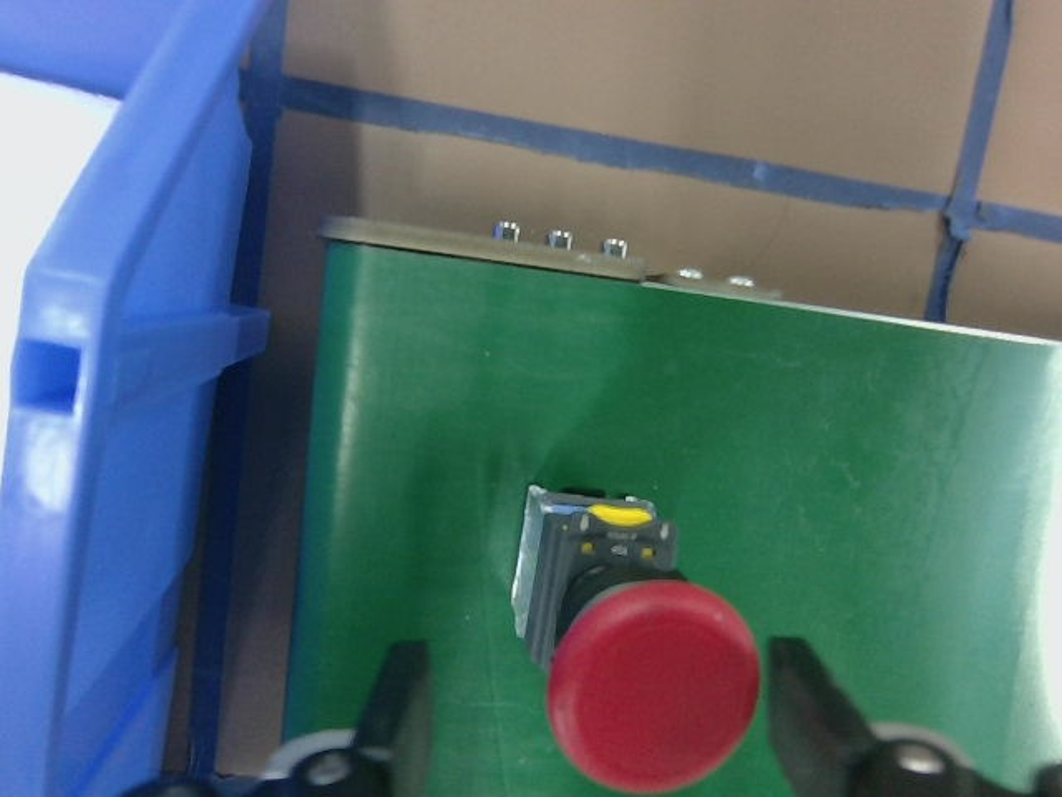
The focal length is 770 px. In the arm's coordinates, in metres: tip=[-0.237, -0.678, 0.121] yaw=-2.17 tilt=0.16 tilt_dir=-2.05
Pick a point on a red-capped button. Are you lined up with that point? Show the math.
Red-capped button: at (654, 676)
Spot straight below the gripper: (595, 677)
Error right in the image ≈ 0.005 m
Error up in the image ≈ 0.010 m
Image right, in the arm's axes = (cos(yaw), sin(yaw)) = (cos(-2.17), sin(-2.17)) = (-0.564, -0.826)
Image up, in the arm's axes = (-sin(yaw), cos(yaw)) = (0.826, -0.564)
Move = error right × image right + error up × image up = 0.005 × (-0.564, -0.826) + 0.010 × (0.826, -0.564) = (0.005, -0.010) m
Target = tip + move = (-0.237, -0.678) + (0.005, -0.010) = (-0.232, -0.688) m
Distance to move = √(0.005² + (-0.010)²) = 0.011 m
Lined up (within 0.02 m)? 0.011 < 0.02, so yes
